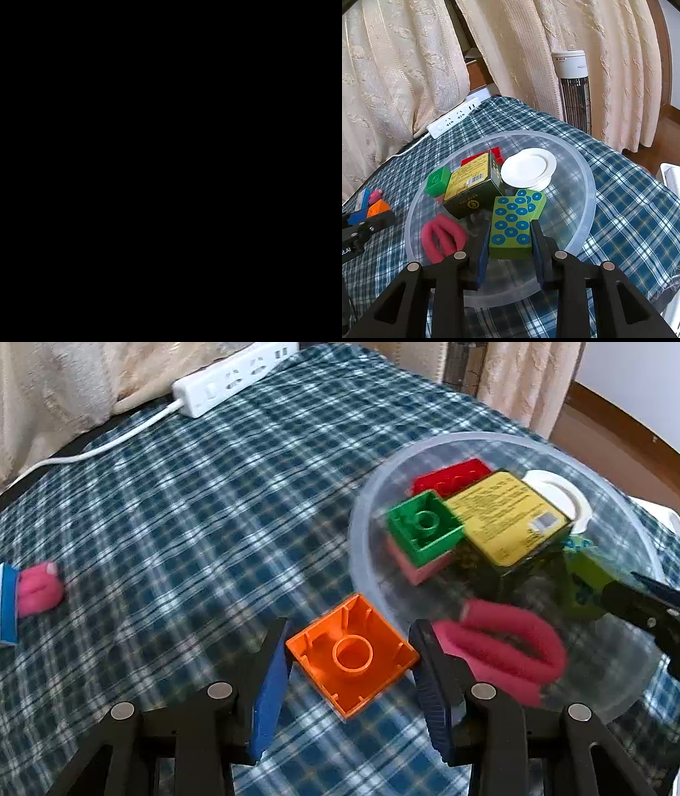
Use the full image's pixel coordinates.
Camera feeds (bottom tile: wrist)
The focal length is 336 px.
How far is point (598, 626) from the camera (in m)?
0.176
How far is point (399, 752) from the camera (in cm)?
14.0
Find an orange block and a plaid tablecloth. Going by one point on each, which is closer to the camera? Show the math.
Orange block: pixel (351, 653), depth: about 10.3 cm
Plaid tablecloth: pixel (218, 474), depth: about 27.1 cm
Compare the depths: 10.3 < 27.1
Closer: orange block
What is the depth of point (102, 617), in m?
0.184
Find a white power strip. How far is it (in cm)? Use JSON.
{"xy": [236, 375], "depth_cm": 35.1}
